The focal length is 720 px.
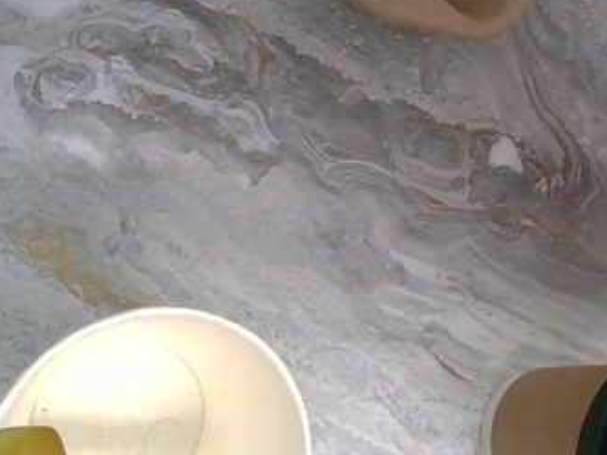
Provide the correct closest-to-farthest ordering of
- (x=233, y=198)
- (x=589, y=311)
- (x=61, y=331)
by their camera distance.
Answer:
(x=61, y=331)
(x=233, y=198)
(x=589, y=311)

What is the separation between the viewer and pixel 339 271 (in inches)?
12.87

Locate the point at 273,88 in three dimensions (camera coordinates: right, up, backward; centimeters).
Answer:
(-1.3, 6.2, -32.3)

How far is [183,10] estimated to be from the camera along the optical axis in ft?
1.027

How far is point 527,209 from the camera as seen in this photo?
0.365m

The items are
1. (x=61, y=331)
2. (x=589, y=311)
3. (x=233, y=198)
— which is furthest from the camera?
(x=589, y=311)

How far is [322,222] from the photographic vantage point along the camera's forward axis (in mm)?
326

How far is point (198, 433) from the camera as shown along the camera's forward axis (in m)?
0.293

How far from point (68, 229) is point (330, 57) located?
0.136 meters

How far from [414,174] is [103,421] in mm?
171

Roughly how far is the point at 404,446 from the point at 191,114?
0.177m

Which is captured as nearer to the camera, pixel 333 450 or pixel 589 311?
pixel 333 450

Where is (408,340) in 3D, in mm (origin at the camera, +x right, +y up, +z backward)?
(50, -53, -336)

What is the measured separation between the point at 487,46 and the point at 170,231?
0.188 metres

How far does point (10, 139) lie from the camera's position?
0.943 ft

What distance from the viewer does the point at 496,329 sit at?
1.156 ft

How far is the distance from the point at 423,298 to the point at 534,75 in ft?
0.456

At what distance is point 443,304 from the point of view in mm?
344

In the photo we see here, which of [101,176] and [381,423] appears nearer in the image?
[101,176]

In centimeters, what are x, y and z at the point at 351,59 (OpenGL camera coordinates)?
(2.3, 8.0, -33.8)

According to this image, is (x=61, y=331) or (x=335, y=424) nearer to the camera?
(x=61, y=331)

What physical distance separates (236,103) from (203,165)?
3.1cm

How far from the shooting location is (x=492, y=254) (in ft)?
1.165
